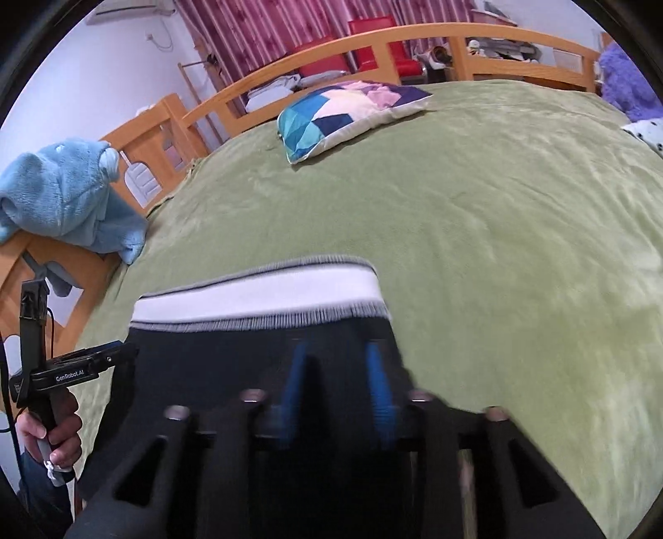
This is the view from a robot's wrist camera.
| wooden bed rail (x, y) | (165, 120) |
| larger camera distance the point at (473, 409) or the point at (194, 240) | The point at (194, 240). |
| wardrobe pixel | Not visible. |
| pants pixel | (248, 356) |
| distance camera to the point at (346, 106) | 43.2cm. |
